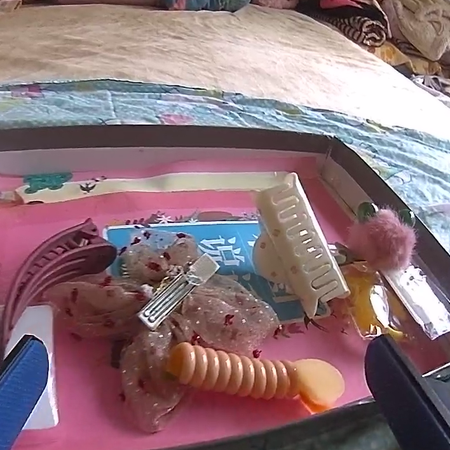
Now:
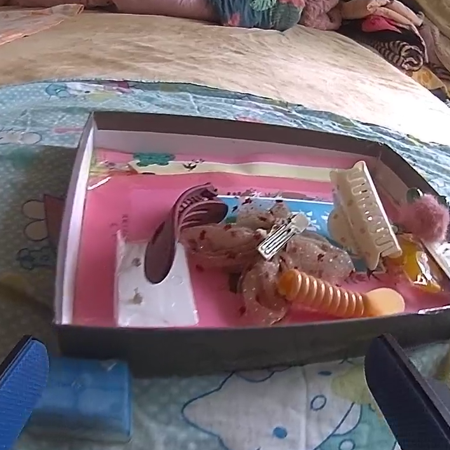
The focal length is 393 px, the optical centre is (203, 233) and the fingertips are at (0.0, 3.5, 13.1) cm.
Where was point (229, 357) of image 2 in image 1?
out of view
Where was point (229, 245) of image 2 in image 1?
[107, 308]
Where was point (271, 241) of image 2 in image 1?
[160, 302]
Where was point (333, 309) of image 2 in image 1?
[245, 390]
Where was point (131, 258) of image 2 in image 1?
out of view
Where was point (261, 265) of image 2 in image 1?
[145, 337]
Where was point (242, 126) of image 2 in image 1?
[152, 130]
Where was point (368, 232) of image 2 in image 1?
[302, 272]
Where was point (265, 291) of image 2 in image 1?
[152, 372]
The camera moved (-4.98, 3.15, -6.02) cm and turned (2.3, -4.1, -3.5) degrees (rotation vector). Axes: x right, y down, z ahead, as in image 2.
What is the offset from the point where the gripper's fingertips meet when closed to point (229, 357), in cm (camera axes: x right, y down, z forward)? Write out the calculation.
Same point in image 1: out of view, so can't triangulate
Depth by eye ≈ 17.5 cm
Right of the camera ≈ 1.2 cm
Down from the camera ≈ 5.8 cm
Offset = (right, down, depth) − fingertips = (1.2, 5.8, 17.5) − (0.0, 3.5, 13.1) = (1.2, 2.3, 4.4) cm
Would the fingertips close on that exact spot? no
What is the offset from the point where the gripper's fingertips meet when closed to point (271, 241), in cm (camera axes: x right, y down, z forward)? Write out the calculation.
Same point in image 1: (160, 302)
Lens distortion: small
With the camera's turn undone = (160, 302) rotated by (-2.3, 4.1, 3.5) degrees = (183, 316)
Parallax in x = 183 − 271 = -88 px
Pixels from centre = 183 − 203 = -20 px
Depth = (focal length × move right − pixels from centre × move ahead) / parallax = (393 × (-4.98) − (-20) × (-6.02)) / (-88) = (-1957.14 − 120.4) / (-88) = -2077.54 / (-88) = 23.6 cm
Right of the camera = (x − centre x) × depth / focal length = (271 − 203) × 23.6 / 393 = 4.1 cm
Down from the camera = (y − centre y) × depth / focal length = (241 − 233) × 23.6 / 393 = 0.5 cm
Offset = (right, down, depth) − fingertips = (4.1, 0.5, 23.6) − (0.0, 3.5, 13.1) = (4.1, -3.0, 10.5) cm
Would the fingertips close on that exact spot? no
